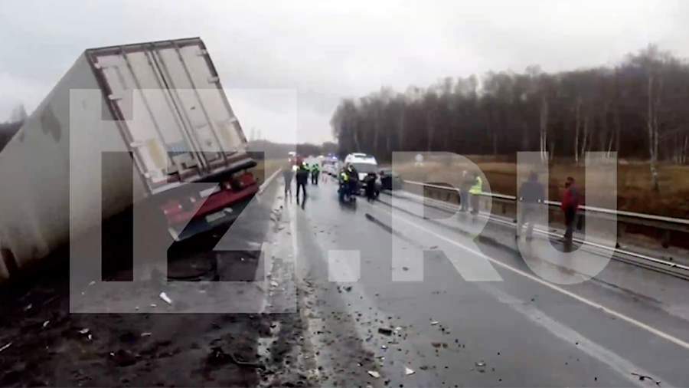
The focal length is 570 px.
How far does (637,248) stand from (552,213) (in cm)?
628

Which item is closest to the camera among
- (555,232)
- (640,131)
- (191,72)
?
(191,72)

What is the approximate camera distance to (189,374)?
496 centimetres

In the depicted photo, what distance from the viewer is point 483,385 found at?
471cm

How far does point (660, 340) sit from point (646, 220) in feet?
27.5

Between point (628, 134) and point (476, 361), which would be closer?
point (476, 361)

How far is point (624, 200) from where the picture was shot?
21656 mm

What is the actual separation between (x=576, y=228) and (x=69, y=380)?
13803 mm

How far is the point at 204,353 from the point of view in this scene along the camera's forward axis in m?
5.53

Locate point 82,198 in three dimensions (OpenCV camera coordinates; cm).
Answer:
(-380, 7, 830)

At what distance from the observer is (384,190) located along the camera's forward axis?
34.5 m

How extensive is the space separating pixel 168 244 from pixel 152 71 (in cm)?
294

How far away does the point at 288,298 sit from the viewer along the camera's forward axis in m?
8.00

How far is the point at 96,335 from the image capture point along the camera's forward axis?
6.15 m

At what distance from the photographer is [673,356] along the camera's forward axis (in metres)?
5.45

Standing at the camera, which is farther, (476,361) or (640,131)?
(640,131)

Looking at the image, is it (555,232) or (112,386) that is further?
(555,232)

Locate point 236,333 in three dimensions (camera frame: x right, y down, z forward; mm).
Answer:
(-1167, 1505, 6180)

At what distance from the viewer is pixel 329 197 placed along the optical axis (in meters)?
29.1

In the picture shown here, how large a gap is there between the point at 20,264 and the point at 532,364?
692 centimetres

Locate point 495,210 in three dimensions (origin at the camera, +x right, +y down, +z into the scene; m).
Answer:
(5.92, 0.64, 22.45)

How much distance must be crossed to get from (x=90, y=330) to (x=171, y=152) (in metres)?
3.94

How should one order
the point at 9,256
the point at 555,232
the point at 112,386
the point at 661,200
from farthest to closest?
1. the point at 661,200
2. the point at 555,232
3. the point at 9,256
4. the point at 112,386
